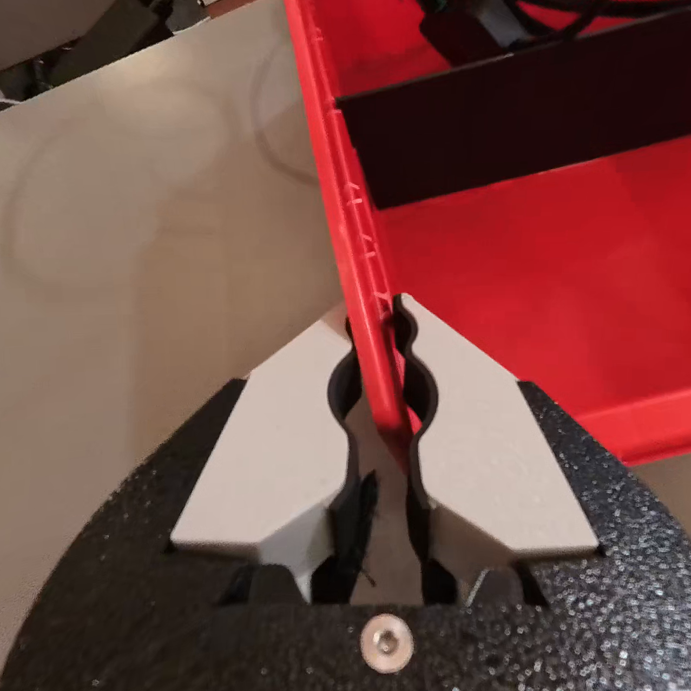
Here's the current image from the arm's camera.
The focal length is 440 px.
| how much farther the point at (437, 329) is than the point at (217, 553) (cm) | 4.6 |
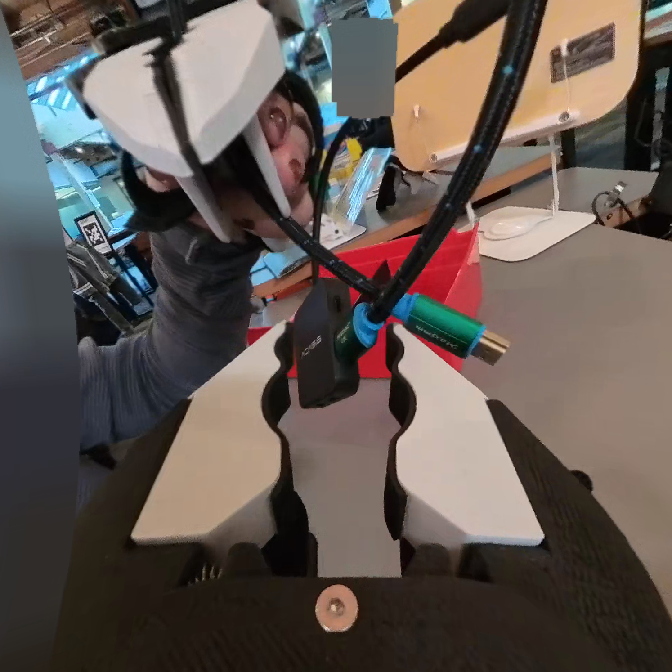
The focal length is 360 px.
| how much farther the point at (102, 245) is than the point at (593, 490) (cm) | 251.3 |
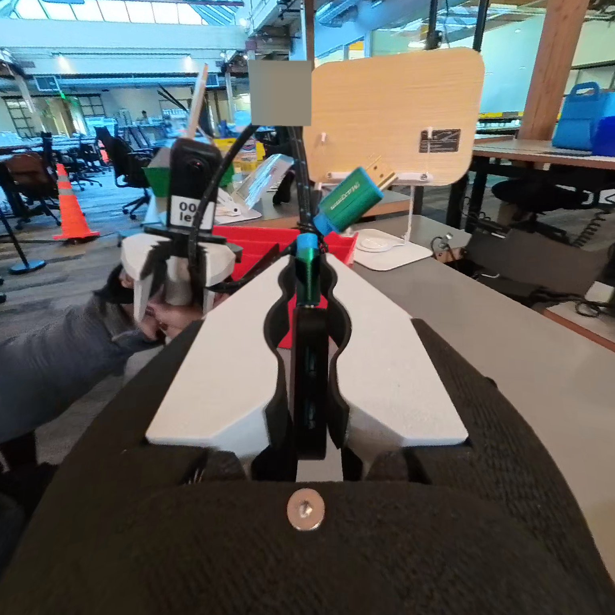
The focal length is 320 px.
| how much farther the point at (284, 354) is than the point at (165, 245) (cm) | 18.1 |
